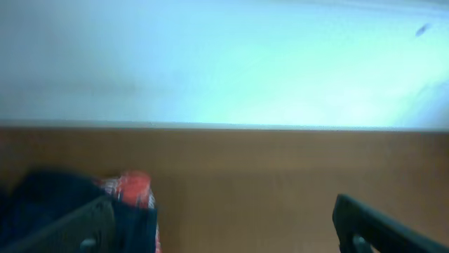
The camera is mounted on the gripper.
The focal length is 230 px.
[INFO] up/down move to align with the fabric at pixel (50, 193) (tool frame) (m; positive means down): 0.178
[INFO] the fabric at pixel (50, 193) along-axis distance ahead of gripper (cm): 20.1
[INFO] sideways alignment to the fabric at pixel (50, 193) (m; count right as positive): -0.274
